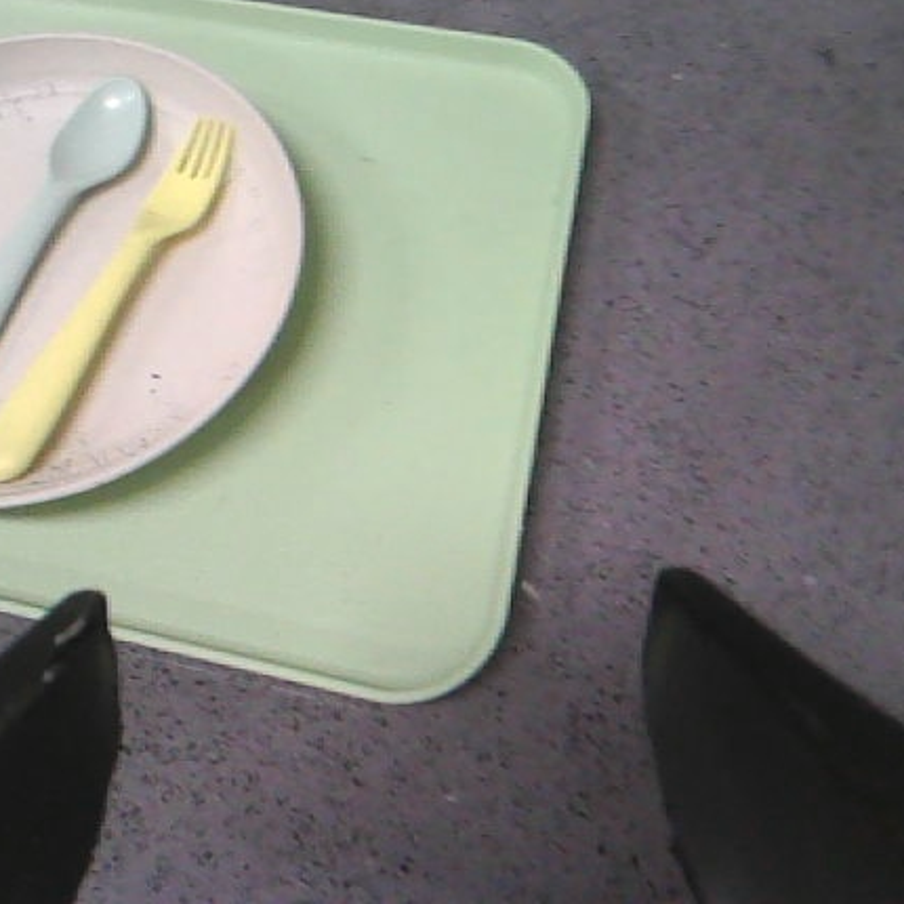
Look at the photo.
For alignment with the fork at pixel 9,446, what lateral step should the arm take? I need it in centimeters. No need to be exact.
left: 13cm

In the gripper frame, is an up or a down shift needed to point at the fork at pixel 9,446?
down

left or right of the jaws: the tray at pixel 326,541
left

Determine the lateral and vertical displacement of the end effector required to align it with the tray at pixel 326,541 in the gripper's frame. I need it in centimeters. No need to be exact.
left: 2cm / down: 10cm

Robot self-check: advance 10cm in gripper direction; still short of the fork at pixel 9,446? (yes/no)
yes

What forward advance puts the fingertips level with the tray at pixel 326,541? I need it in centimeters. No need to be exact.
20cm

